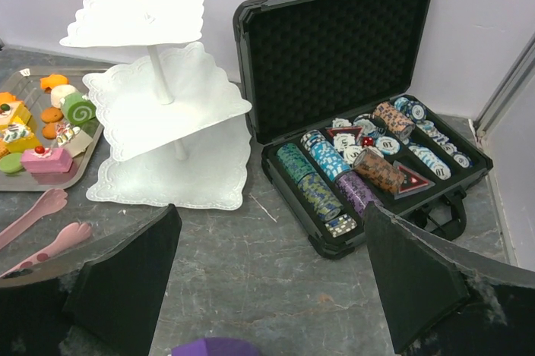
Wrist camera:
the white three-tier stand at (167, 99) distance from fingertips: 38.3 centimeters
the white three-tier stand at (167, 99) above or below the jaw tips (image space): above
